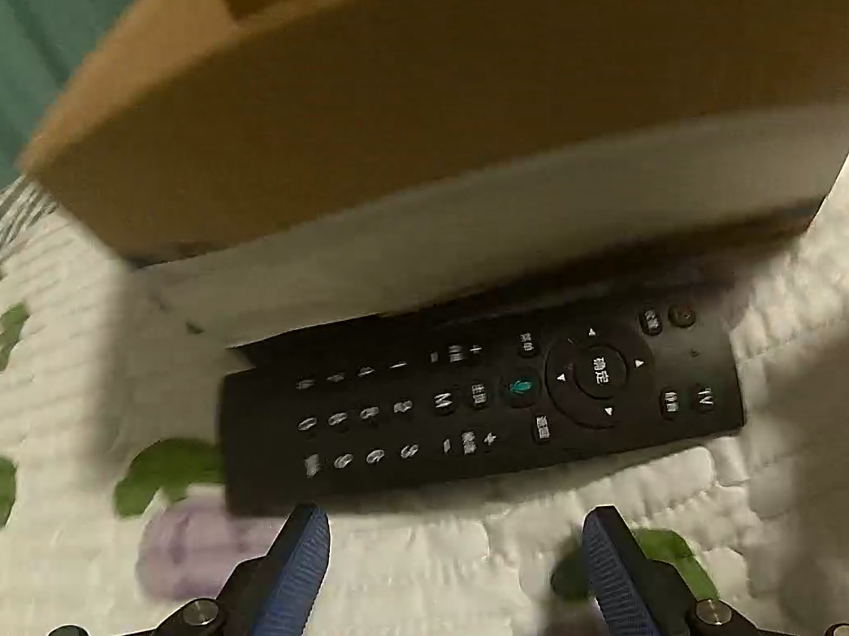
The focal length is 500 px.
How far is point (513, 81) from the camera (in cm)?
8.0
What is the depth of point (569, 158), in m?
0.100
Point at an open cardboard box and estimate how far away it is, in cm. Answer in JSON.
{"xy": [472, 99], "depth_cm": 8.3}
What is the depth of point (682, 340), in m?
0.125
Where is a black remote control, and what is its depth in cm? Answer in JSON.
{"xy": [480, 408], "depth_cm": 12.6}
